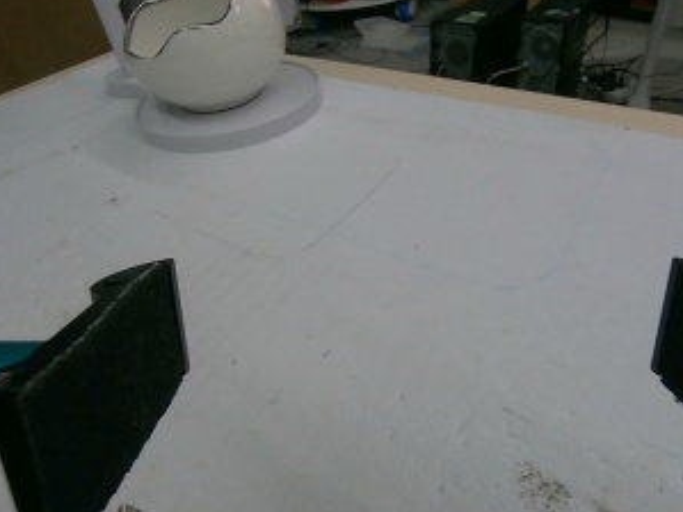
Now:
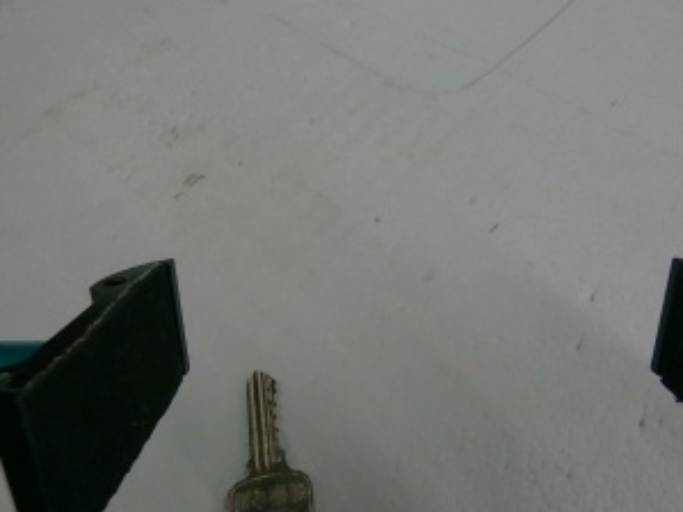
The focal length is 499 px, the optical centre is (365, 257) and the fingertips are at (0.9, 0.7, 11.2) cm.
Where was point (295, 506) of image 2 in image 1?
out of view
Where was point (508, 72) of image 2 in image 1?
[338, 233]
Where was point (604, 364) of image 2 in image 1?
[411, 447]
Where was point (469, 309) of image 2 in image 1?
[306, 421]
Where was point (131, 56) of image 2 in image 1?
[32, 257]
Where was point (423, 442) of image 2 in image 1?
out of view
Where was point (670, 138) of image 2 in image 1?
[457, 266]
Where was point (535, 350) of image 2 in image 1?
[358, 445]
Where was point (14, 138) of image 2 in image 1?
out of view
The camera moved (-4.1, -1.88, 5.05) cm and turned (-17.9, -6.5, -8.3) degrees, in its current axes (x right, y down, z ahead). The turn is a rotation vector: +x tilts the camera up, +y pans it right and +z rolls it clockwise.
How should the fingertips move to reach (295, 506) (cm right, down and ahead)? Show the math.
Match in image 1: out of view, so can't triangulate
Estimated depth: about 13.8 cm
Right of the camera = (x - centre x) * depth / focal length = (295 - 365) * 13.8 / 499 = -1.9 cm
Down from the camera = (y - centre y) * depth / focal length = (506 - 257) * 13.8 / 499 = 6.9 cm
Offset = (right, down, depth) - fingertips = (-1.9, 6.9, 13.8) - (0.9, 0.7, 11.2) = (-2.8, 6.2, 2.6) cm
Would the fingertips close on that exact spot? no
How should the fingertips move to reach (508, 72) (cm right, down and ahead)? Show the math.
Match in image 1: (338, 233)
Lens distortion: small
With the camera's turn undone = (338, 233) rotated by (17.9, 6.5, 8.3) degrees = (411, 69)
Disparity in x = 411 - 508 = -97 px
Pixels from centre = 411 - 365 = 46 px
Depth = (focal length * move right - pixels from centre * move ahead) / disparity = (499 * (-4.1) - 46 * 5.05) / (-97) = (-2045.9 - 232.3) / (-97) = -2278.2 / (-97) = 23.5 cm
Right of the camera = (x - centre x) * depth / focal length = (508 - 365) * 23.5 / 499 = 6.7 cm
Down from the camera = (y - centre y) * depth / focal length = (72 - 257) * 23.5 / 499 = -8.7 cm
Offset = (right, down, depth) - fingertips = (6.7, -8.7, 23.5) - (0.9, 0.7, 11.2) = (5.8, -9.4, 12.3) cm
Would the fingertips close on that exact spot? no
